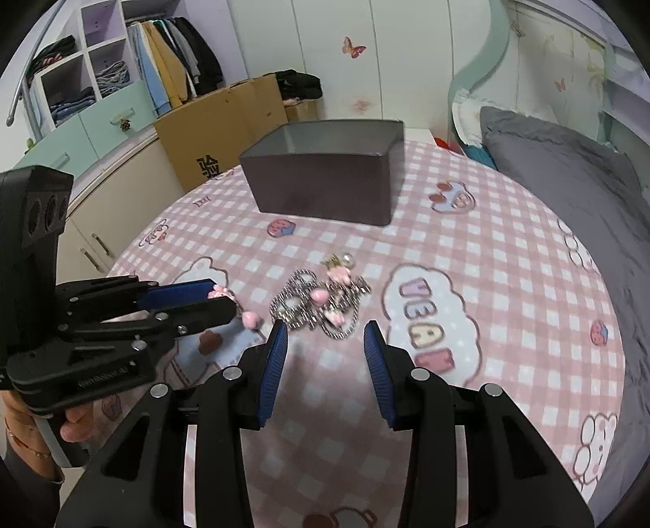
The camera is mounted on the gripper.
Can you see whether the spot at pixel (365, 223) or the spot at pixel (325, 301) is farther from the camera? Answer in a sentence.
Depth comparison of the spot at pixel (365, 223) and the spot at pixel (325, 301): the farther is the spot at pixel (365, 223).
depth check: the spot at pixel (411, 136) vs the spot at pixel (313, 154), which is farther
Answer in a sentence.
Comparing how far the spot at pixel (411, 136) and the spot at pixel (313, 154) are from the camera, the farther is the spot at pixel (411, 136).
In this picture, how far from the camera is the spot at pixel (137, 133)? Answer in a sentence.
The distance from the camera to the spot at pixel (137, 133) is 74.3 centimeters.
